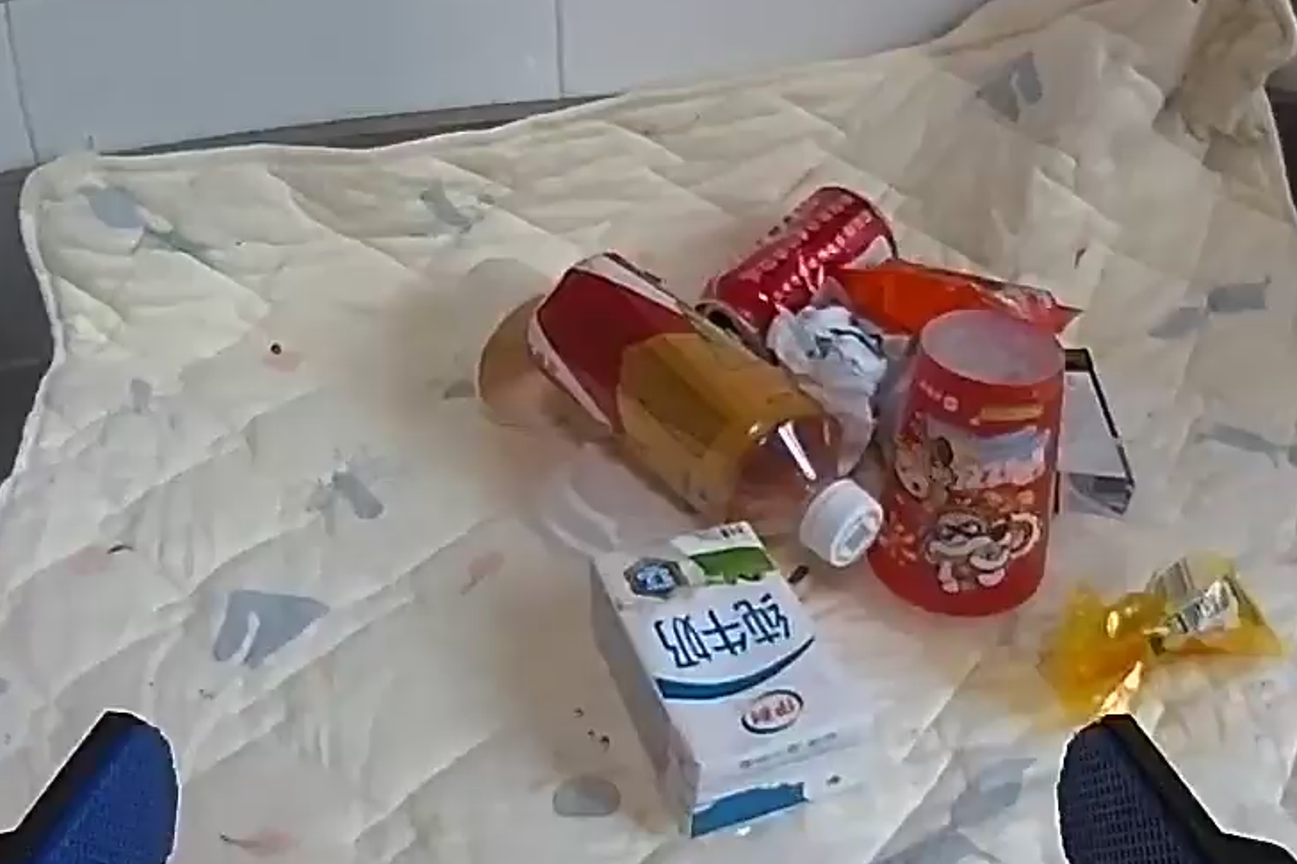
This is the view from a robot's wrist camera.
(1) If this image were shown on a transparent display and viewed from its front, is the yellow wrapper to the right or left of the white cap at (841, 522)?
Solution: right
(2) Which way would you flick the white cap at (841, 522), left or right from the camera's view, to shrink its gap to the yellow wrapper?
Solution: right
